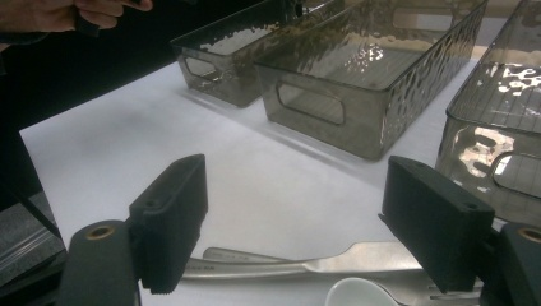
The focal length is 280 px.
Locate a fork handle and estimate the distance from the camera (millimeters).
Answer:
(236, 255), 214 millimeters

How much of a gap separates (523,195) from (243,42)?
0.47 meters

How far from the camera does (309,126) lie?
0.982ft

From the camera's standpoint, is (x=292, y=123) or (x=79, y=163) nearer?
(x=292, y=123)

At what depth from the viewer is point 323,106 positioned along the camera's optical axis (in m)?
0.29

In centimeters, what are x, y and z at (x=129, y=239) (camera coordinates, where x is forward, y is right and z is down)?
(6.2, -3.2, 1.9)

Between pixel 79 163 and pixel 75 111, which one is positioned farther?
pixel 75 111

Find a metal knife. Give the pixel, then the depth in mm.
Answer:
(332, 259), 186 mm

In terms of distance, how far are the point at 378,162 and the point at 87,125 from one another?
1.389 ft

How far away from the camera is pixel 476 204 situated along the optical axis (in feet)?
0.22

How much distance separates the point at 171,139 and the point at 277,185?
0.17 meters

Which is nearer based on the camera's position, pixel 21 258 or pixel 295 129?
pixel 295 129

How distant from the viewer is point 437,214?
7.5 centimetres

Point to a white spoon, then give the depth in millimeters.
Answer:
[354, 293], 162 millimeters

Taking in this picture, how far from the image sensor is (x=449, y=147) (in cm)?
19.0

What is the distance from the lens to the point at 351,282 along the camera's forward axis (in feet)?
0.54

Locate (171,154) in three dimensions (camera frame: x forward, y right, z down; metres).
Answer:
(0.333, -0.118, 0.002)

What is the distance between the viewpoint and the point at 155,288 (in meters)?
0.07

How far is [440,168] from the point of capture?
0.673 ft

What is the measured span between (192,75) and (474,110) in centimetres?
37.4
